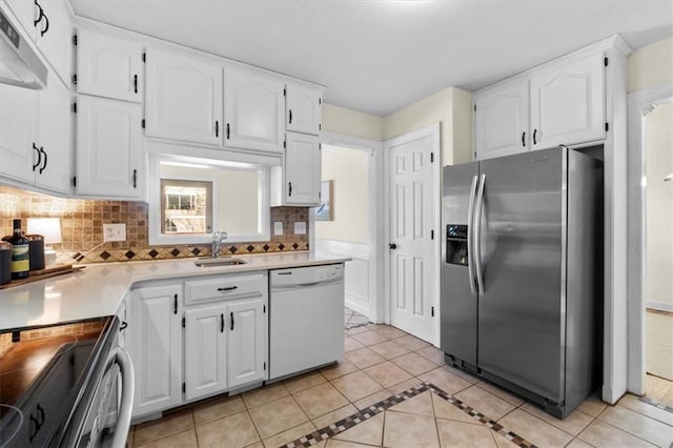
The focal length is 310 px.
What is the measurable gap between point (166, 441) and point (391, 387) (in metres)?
1.44

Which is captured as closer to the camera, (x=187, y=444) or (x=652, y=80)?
(x=187, y=444)

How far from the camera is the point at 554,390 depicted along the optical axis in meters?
1.88

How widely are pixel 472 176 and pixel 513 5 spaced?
40.8 inches

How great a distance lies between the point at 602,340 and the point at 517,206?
113cm

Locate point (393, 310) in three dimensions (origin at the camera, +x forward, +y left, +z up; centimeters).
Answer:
(349, -64, -98)

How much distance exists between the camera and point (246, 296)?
82.4 inches

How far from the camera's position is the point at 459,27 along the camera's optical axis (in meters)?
1.96

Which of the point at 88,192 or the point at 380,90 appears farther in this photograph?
the point at 380,90

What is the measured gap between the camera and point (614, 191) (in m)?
2.05

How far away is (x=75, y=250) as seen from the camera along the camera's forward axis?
2.08m

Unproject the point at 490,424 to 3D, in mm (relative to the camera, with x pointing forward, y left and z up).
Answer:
(1848, -916, -1191)

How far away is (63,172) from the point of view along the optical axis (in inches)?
68.6

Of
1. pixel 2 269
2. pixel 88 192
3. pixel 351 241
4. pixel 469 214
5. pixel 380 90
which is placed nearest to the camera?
pixel 2 269

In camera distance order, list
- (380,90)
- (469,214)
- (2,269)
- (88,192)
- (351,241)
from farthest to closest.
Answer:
1. (351,241)
2. (380,90)
3. (469,214)
4. (88,192)
5. (2,269)

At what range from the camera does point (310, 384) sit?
7.54 feet

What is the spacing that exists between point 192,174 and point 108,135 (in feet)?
2.17

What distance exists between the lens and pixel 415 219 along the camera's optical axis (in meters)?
3.19

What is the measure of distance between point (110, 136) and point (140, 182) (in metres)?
0.32

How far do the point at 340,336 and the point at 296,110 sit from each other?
6.29 ft

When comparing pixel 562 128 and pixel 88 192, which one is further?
pixel 562 128

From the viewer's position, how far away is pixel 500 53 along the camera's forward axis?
225 cm

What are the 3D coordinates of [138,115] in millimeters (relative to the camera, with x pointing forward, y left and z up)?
(2043, 1303, 715)
